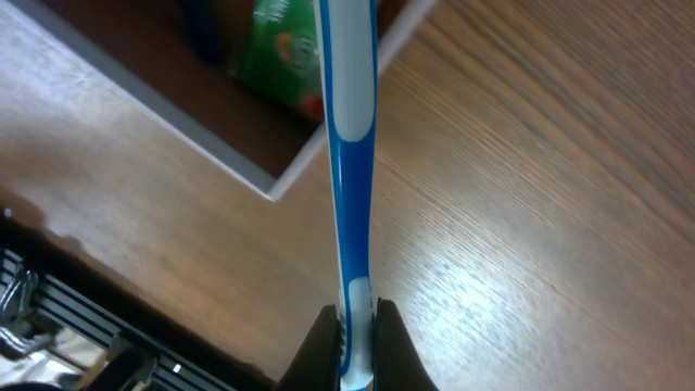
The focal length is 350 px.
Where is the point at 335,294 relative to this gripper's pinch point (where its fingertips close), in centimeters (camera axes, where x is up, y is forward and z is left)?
(-4.4, 18.1, 0.7)

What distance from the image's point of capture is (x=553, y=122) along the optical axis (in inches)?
7.52

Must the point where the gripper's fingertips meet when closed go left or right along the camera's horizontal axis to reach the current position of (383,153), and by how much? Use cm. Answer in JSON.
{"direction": "right", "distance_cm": 2.5}

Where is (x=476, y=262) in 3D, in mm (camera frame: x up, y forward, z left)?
(-46, 238, -89)

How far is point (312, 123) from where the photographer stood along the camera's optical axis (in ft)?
0.665

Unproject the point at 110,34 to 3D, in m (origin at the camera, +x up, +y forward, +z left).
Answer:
(0.073, 0.158, 0.106)

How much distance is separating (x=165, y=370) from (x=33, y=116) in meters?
0.248

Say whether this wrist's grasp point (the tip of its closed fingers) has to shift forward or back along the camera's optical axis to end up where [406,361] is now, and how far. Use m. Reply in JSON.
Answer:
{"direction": "back", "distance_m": 0.031}

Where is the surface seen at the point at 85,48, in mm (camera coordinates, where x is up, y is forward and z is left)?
(58, 140, 104)

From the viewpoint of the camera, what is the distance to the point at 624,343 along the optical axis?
9.39 inches

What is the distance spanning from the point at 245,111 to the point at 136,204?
0.535ft

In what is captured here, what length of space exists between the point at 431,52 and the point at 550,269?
157 millimetres

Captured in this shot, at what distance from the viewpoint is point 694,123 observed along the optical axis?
0.581ft

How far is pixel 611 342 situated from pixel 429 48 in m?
0.234

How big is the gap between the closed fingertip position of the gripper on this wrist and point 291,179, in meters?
0.067

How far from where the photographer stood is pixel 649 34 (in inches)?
6.54

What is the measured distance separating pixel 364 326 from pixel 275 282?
21.1 centimetres

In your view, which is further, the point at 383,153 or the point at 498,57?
the point at 383,153

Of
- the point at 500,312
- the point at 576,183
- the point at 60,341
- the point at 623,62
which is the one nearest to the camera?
the point at 623,62

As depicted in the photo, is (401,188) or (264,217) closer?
(401,188)

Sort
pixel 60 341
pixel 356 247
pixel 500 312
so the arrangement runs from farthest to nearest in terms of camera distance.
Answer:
pixel 60 341 > pixel 500 312 > pixel 356 247

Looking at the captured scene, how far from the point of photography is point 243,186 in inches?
9.93

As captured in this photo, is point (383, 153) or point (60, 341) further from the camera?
point (60, 341)

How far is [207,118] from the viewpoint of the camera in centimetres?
15.3

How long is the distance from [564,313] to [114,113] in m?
0.345

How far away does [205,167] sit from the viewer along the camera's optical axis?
25.3 cm

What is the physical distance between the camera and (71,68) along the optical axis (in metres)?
0.243
